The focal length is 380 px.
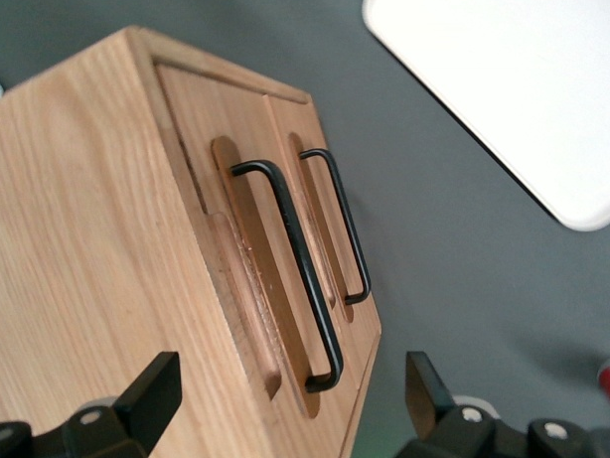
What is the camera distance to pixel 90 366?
252 mm

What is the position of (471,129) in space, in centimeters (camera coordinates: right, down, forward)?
(20.0, -11.9, 45.4)

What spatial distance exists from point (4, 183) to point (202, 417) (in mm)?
190

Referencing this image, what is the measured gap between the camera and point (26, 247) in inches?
9.73

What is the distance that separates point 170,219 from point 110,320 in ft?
0.28

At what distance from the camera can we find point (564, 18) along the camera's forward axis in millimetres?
403

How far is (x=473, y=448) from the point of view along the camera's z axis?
0.261 ft

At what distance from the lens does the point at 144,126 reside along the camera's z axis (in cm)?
19.9

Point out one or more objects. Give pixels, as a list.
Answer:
- thin black wire handle [303, 258]

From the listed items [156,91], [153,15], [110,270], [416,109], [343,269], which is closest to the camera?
[156,91]

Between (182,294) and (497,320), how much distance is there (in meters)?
0.44

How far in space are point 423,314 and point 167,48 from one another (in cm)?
45.3

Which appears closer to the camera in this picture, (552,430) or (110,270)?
(552,430)

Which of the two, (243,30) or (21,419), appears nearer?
(21,419)

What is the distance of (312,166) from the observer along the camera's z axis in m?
0.42

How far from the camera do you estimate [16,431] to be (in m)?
0.09

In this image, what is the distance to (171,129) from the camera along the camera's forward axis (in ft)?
0.68

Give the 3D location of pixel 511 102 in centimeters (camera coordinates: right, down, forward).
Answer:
(23.9, -14.6, 43.6)
